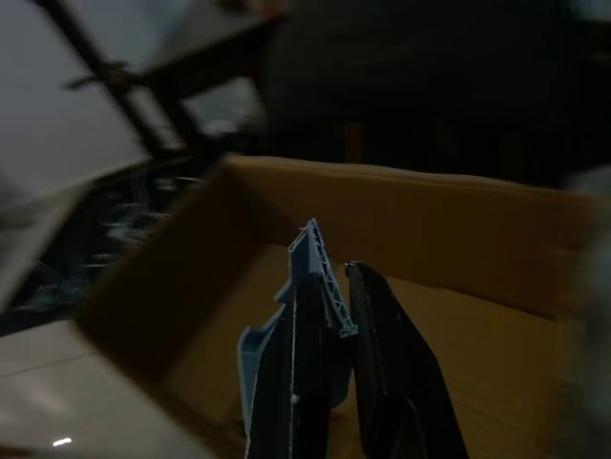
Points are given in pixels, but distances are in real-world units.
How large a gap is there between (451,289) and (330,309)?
41.3 centimetres

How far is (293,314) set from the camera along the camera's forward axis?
0.081 metres

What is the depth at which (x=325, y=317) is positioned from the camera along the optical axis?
0.082m

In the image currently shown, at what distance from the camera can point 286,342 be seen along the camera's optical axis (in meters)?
0.075

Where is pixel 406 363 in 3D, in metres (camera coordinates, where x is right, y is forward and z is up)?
(0.018, 0.070, -0.025)

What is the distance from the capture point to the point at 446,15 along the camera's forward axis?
44.1 cm

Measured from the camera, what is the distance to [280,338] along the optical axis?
0.252 ft

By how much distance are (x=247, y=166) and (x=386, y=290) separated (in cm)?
48.2

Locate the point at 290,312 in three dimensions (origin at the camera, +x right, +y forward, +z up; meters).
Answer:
(-0.003, 0.081, -0.018)

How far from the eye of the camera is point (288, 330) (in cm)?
7.7

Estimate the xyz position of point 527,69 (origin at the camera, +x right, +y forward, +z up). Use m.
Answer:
(0.240, 0.421, 0.171)

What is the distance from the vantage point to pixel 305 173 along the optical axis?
0.489 metres

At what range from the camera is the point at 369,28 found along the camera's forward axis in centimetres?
48.9

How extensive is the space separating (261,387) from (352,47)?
513mm

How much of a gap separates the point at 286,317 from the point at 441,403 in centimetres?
3.2

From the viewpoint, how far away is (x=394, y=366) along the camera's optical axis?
69 mm

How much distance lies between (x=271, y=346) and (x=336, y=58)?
51.2 centimetres
